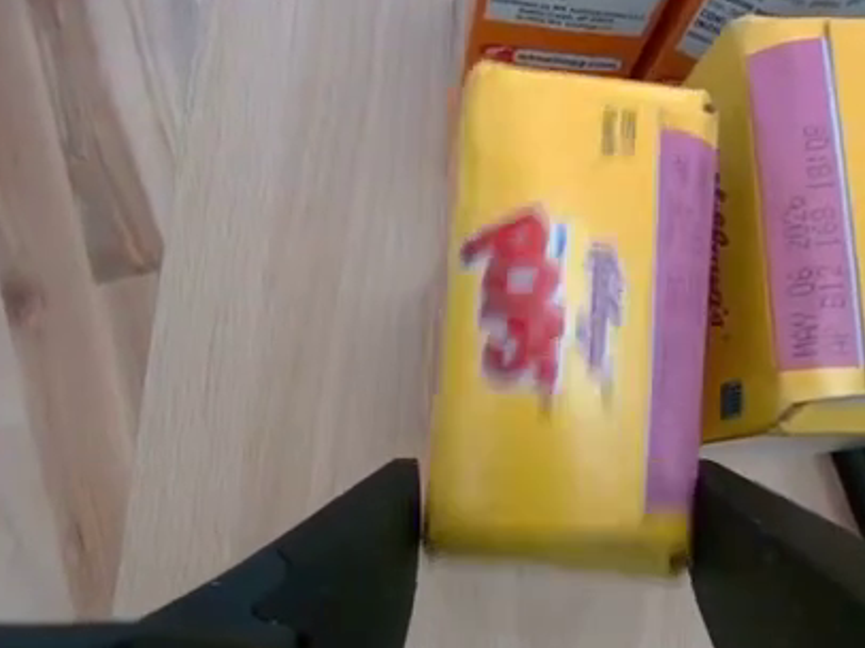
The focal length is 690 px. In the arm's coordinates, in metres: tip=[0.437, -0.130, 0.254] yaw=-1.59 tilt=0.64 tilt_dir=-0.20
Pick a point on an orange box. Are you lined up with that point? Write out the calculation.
Orange box: at (578, 28)
Spot straight below the gripper: (556, 490)
Error right in the picture: about 0.011 m
Error up in the picture: about 0.106 m
Picture right, in the arm's axes = (cos(yaw), sin(yaw)) = (cos(-1.59), sin(-1.59)) = (-0.019, -1.000)
Picture up, in the arm's axes = (-sin(yaw), cos(yaw)) = (1.000, -0.019)
Move = error right * picture right + error up * picture up = 0.011 * (-0.019, -1.000) + 0.106 * (1.000, -0.019) = (0.106, -0.013) m
Goal = tip + move = (0.437, -0.130) + (0.106, -0.013) = (0.543, -0.143) m
Length of the move = sqrt(0.106^2 + (-0.013)^2) = 0.107 m
Lined up (within 0.02 m)? 0.107 >= 0.02, so no
